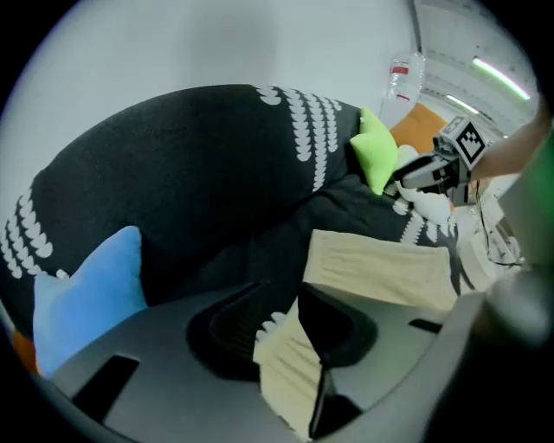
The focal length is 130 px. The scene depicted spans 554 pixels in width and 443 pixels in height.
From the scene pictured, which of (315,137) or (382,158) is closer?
(315,137)

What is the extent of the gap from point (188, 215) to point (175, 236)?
0.127 ft

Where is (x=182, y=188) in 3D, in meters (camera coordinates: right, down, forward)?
(-0.136, -0.045, 0.158)

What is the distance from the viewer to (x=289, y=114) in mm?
223

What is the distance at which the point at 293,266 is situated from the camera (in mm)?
226

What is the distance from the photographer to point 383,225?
282 millimetres

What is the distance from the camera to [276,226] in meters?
0.298

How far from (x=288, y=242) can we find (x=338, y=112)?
411 mm

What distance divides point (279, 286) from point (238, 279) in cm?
6.7

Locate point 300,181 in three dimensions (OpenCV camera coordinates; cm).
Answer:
(5.6, -9.6, 31.4)

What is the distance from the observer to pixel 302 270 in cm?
22.0

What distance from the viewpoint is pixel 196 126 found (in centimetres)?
14.2

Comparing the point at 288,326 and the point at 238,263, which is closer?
the point at 288,326

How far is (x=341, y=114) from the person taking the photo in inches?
12.71

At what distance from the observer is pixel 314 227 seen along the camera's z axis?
29.4 cm

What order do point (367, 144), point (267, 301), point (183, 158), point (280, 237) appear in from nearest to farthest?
point (183, 158) < point (267, 301) < point (280, 237) < point (367, 144)

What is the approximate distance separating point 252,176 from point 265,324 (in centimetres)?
23.9

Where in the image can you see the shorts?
(289, 372)
